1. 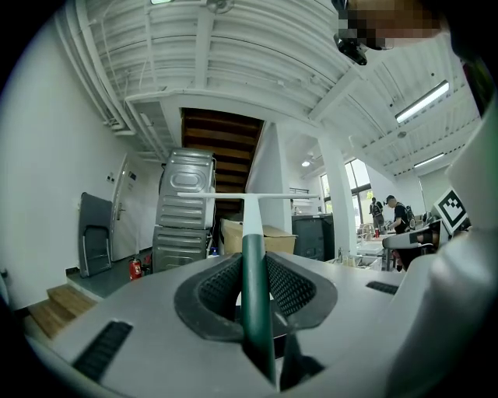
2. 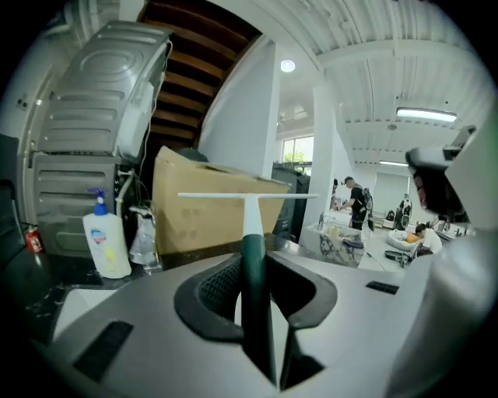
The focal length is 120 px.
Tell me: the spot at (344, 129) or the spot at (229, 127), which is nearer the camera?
spot at (229, 127)
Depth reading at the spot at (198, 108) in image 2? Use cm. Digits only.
137.3
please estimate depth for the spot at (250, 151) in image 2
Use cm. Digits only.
88.9
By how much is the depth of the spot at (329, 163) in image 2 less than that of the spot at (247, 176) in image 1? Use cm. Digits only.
119.3
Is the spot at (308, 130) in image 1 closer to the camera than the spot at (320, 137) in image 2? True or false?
False.
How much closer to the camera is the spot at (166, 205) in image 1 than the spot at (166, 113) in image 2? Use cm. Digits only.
30.9
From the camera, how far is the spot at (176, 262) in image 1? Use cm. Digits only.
87.8
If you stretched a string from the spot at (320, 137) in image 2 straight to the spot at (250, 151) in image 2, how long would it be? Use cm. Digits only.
100.3
